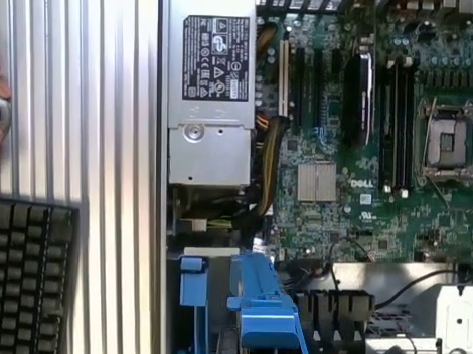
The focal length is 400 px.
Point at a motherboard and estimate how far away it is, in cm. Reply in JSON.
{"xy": [399, 171], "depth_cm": 45.4}
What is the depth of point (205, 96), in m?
0.304
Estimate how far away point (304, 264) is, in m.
0.462
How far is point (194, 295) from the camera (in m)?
0.322
